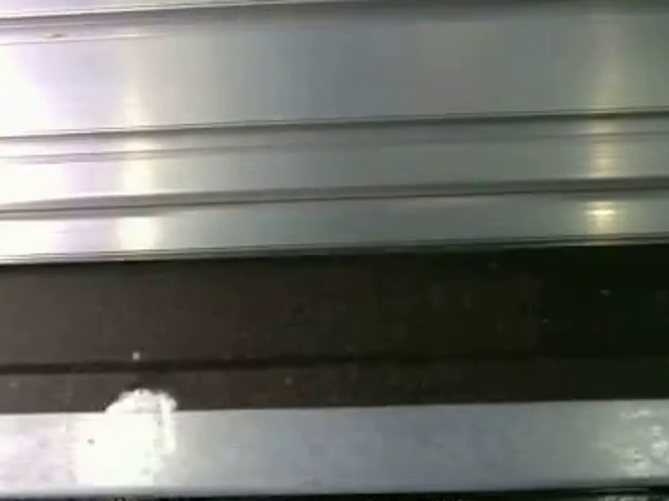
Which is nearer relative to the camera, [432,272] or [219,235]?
[432,272]

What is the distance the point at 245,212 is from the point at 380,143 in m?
0.050

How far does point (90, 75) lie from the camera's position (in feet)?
0.773

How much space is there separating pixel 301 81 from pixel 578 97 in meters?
0.090

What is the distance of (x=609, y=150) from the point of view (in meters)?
0.239

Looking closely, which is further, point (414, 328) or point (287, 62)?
point (287, 62)

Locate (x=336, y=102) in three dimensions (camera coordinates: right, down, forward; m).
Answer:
(0.000, -0.048, 0.237)

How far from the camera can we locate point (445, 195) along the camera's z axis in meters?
0.240

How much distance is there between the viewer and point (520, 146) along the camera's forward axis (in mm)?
241

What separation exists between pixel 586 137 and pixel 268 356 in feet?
0.686

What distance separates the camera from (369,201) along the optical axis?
239 millimetres

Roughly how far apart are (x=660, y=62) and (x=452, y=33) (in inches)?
2.67

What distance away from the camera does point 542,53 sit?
240 mm

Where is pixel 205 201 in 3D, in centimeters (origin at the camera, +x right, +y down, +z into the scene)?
(-4.3, -1.6, 23.9)

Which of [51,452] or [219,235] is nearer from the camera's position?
[51,452]

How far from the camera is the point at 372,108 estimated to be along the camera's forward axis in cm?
23.8

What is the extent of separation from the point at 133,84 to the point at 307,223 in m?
0.073

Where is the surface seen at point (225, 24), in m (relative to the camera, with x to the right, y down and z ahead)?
(-0.036, -0.074, 0.237)

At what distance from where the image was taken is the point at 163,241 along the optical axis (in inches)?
9.43

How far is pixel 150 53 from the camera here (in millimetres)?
236
